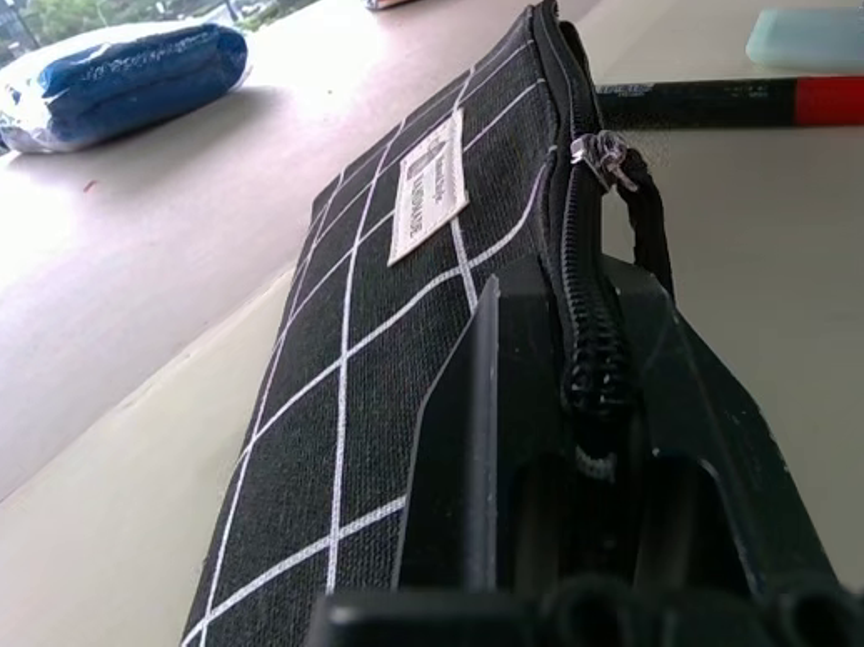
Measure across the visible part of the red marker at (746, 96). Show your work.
Actual size ≈ 1.7 cm
Edge pixels: (746, 80), (747, 125)
Size in pixels = √((747 - 746)² + (125 - 80)²) = 45 px
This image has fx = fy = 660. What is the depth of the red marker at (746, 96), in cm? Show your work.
Depth = focal length × actual size / size in pixels = 660 × 1.7 / 45 = 24.9 cm
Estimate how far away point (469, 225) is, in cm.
14.4
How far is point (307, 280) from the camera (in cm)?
19.2
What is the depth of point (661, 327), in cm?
7.5
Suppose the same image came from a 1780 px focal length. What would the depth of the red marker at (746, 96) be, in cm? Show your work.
Depth = focal length × actual size / size in pixels = 1780 × 1.7 / 45 = 67.2 cm
